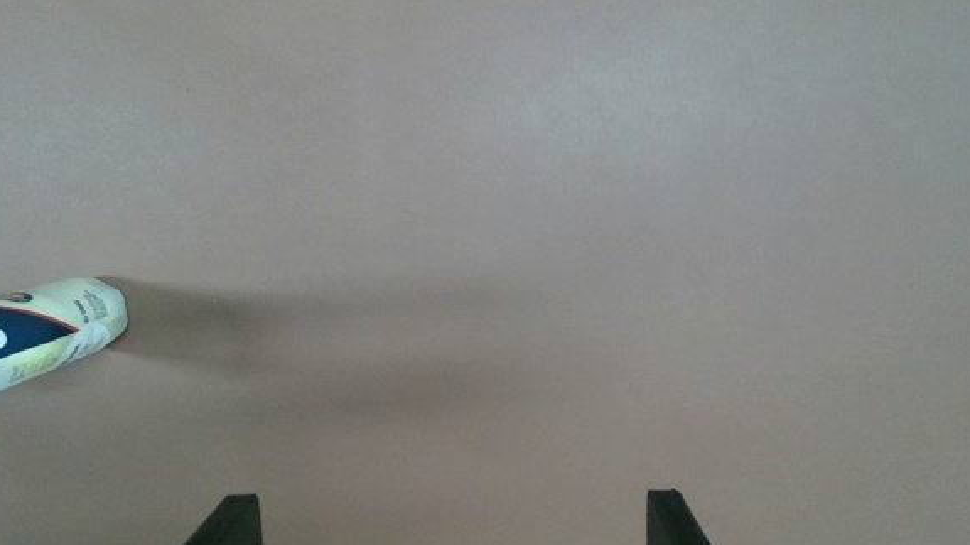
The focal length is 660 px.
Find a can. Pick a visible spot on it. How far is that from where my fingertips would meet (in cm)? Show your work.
Where the fingertips would meet: at (455, 503), depth: about 16.4 cm
Can: at (16, 334), depth: about 50.1 cm
Forward = object depth - fingertip depth = 50.1 - 16.4 = 33.7 cm
Right of the fingertips: about -36.3 cm
Down from the fingertips: about -0.6 cm
Straight-line distance = sqrt(forward^2 + right^2 + down^2) = sqrt(33.7^2 + (-36.3)^2 + (-0.6)^2) = 49.5 cm
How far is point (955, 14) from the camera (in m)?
0.588
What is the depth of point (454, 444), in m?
0.656
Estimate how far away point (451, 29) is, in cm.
60.4
